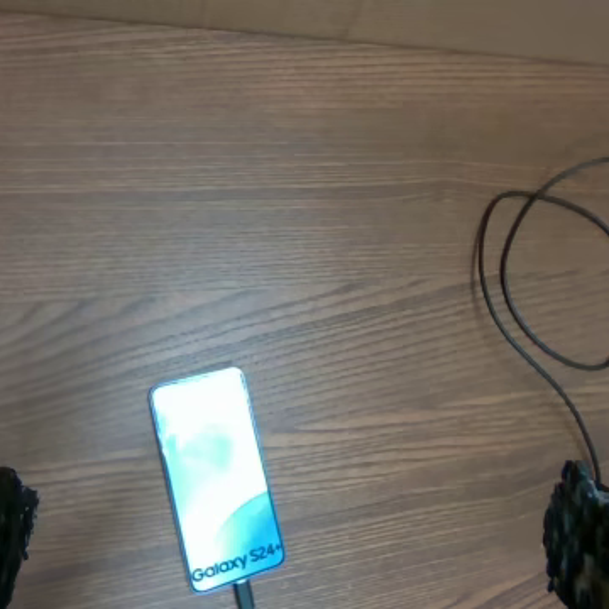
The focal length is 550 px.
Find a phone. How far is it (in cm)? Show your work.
Position in the image: (202, 411)
Edge pixels: (170, 490), (264, 469)
Span in the image = √((264 − 170)² + (490 − 469)²) = 96 px
Real span ≈ 7.4 cm
Depth = focal length × real span ÷ span in the image = 550 × 7.4 ÷ 96 = 42.4 cm
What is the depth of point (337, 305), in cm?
49.8
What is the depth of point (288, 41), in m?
0.544
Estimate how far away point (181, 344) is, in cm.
44.8
